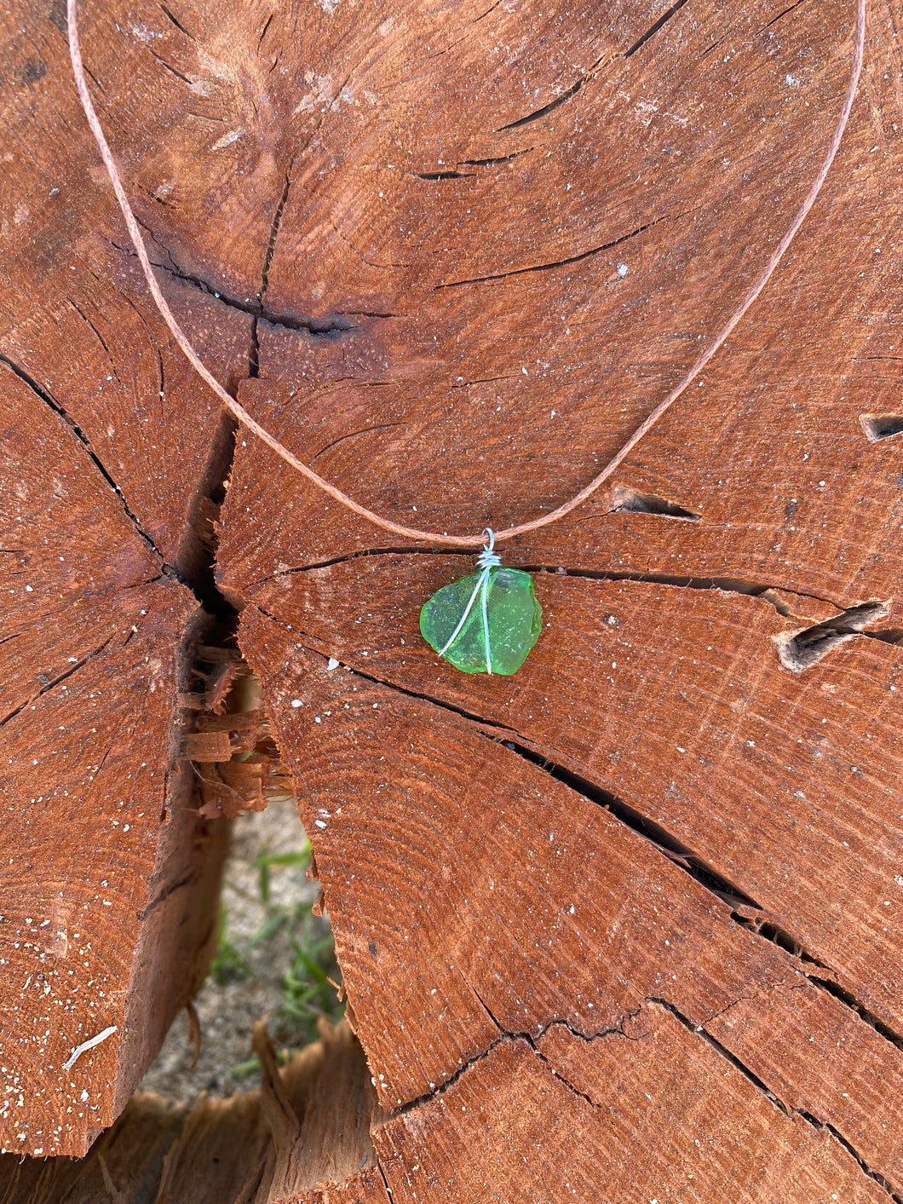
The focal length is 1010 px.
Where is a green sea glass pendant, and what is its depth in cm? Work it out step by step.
Pixel: (484, 618)
Endpoints: (439, 655), (531, 577)
Span in the image = sqrt((531 - 439)^2 + (655 - 577)^2) = 121 px
Actual span ≈ 2.4 cm
Distance from the camera = focal length * actual span / span in the image = 1010 * 2.4 / 121 = 20.0 cm
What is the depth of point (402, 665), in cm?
20.8
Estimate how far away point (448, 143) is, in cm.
20.2
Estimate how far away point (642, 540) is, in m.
0.203
